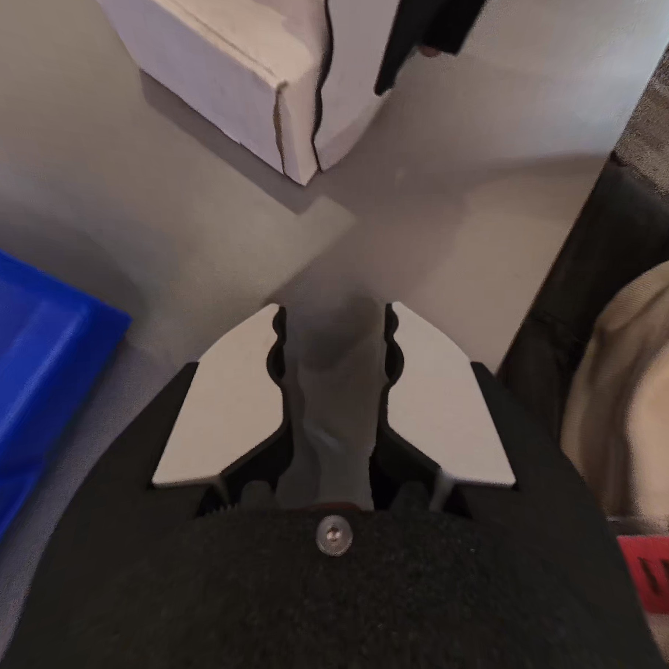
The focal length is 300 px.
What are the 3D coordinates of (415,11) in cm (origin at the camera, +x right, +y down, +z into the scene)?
(2.6, -10.4, 9.3)

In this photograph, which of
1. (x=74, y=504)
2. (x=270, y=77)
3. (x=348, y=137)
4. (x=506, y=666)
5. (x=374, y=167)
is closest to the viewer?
(x=506, y=666)

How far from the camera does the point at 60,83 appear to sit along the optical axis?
160 mm

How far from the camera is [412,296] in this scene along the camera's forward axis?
16.8 cm

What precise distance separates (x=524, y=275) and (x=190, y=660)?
20.7 centimetres

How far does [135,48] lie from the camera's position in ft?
0.490

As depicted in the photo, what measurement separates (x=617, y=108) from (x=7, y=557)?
16.84 inches

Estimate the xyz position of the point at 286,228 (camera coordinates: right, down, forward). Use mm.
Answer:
(-27, -59, 164)

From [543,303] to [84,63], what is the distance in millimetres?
358

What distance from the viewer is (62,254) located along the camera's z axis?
0.149m

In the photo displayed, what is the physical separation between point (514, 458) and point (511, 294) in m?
0.138

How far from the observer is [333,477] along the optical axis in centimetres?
15.1

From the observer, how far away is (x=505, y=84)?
0.193 meters

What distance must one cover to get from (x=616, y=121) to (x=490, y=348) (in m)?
0.190

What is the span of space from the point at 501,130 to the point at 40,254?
0.273m

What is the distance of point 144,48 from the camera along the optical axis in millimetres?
144

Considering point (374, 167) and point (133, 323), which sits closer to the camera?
point (133, 323)

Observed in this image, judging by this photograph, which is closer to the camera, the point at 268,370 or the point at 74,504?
the point at 74,504

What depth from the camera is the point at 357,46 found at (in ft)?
0.353

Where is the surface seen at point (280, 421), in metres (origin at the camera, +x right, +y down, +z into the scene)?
(-0.013, 0.021, 0.073)

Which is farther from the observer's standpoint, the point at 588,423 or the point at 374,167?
the point at 588,423

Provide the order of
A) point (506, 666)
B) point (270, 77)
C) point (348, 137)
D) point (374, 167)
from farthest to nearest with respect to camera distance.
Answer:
point (374, 167) > point (348, 137) > point (270, 77) > point (506, 666)

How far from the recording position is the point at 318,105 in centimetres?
13.7
